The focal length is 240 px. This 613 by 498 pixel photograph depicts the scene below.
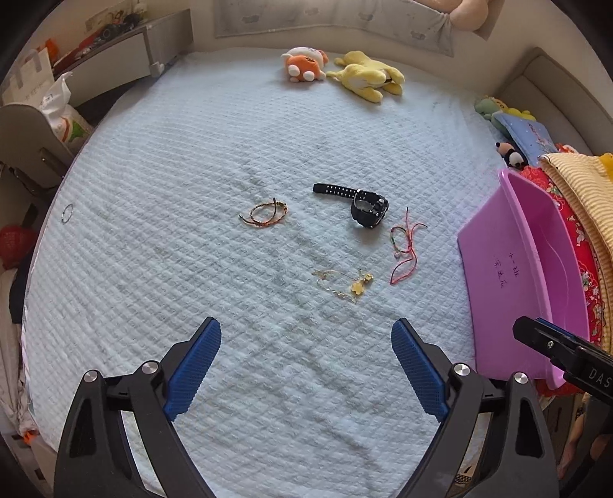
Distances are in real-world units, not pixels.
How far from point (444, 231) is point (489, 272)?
138 mm

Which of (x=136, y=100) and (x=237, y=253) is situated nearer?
(x=237, y=253)

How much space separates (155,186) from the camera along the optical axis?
37.8 cm

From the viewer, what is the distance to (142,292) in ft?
0.99

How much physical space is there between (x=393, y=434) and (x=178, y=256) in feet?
1.42

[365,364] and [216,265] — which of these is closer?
[365,364]

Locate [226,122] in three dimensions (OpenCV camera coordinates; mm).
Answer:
(-191, -316, 468)

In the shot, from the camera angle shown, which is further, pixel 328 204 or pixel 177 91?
pixel 177 91

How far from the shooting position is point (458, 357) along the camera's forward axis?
1.038 ft

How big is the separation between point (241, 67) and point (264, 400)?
93.9cm

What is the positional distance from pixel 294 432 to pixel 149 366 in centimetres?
27.5

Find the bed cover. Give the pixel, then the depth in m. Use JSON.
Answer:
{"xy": [230, 134], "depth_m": 0.451}

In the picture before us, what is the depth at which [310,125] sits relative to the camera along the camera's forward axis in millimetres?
488

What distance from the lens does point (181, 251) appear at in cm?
33.7

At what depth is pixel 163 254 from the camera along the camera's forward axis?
33.1 cm

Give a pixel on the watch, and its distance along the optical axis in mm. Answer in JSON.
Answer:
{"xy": [366, 205], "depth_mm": 378}

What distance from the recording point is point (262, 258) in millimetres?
350

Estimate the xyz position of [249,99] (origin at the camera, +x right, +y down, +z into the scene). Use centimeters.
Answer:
(-15.6, -42.5, 51.7)

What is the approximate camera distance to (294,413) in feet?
0.87
